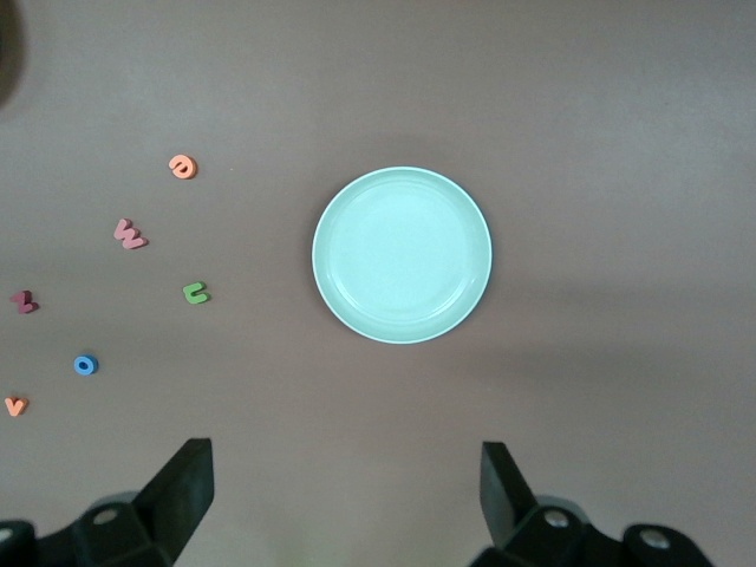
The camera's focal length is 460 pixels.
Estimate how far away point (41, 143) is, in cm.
51.4
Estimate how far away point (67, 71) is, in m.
0.496
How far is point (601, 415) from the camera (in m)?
0.564
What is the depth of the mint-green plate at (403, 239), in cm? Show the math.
Real span ≈ 19.7 cm
Edge pixels: (312, 255), (490, 255)
Apparent span = 490 - 312 = 178 px
Distance from the camera = focal length × real span / apparent span = 460 × 19.7 / 178 = 50.9 cm
